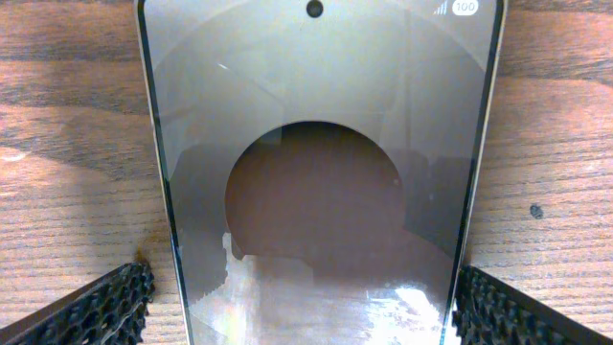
Question: Please report the distance between the lens and the spot at pixel [49, 139].
A. 8.4 cm B. 13.9 cm
Answer: A

Question: Let me know the depth of the spot at pixel [444, 195].
A. 11.1 cm B. 7.6 cm
Answer: B

Question: How far away does the spot at pixel [240, 234] sit from the point where this was shot?
A. 13.4 cm B. 8.2 cm
Answer: B

Question: I want to know how far the spot at pixel [347, 159] is from the spot at pixel [444, 195].
A. 2.6 cm B. 1.2 cm C. 0.5 cm D. 5.6 cm
Answer: A

Question: Range to the spot at pixel [347, 159]?
A. 40.7 cm B. 13.1 cm C. 7.4 cm D. 23.0 cm
Answer: C

